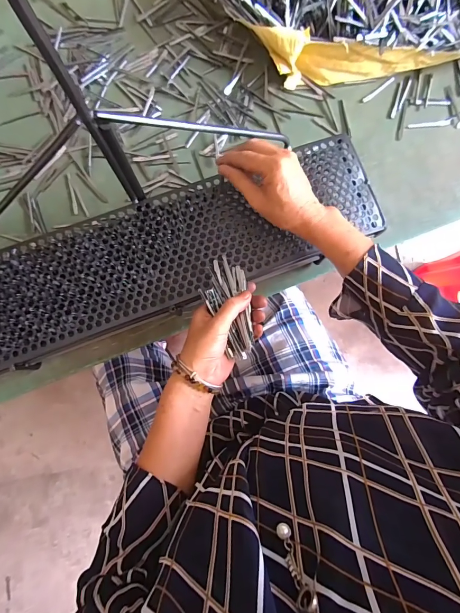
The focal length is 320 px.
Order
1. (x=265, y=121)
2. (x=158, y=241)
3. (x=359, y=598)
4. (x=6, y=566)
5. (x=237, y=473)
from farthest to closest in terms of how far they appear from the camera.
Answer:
1. (x=6, y=566)
2. (x=265, y=121)
3. (x=158, y=241)
4. (x=237, y=473)
5. (x=359, y=598)

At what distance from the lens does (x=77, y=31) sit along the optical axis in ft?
1.690

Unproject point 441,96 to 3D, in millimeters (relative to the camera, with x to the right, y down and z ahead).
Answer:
(347, -345, 528)

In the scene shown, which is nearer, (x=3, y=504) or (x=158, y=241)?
(x=158, y=241)

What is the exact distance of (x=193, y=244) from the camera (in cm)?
41.3

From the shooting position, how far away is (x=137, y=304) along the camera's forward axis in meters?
0.405

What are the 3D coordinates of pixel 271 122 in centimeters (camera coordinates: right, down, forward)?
(6.6, -29.2, 51.1)

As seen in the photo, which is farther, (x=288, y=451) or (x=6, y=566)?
(x=6, y=566)

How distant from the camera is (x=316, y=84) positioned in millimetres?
515

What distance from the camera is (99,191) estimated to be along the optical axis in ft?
1.624

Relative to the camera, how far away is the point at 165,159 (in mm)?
501

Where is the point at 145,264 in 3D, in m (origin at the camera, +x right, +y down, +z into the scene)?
(-0.107, -0.053, 0.409)

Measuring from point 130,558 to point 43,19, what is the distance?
2.468 feet

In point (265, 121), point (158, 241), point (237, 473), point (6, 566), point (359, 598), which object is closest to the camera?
point (359, 598)

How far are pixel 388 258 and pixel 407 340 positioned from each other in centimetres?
9.0

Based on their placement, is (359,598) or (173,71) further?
(173,71)

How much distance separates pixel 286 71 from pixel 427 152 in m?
0.261

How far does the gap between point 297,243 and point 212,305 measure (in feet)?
0.461

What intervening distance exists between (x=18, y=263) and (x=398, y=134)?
59.2 cm

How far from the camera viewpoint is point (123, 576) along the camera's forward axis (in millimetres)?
290

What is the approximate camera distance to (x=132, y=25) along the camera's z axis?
20.54 inches

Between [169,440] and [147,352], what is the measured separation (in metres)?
0.261

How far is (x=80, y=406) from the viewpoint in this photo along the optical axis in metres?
1.026
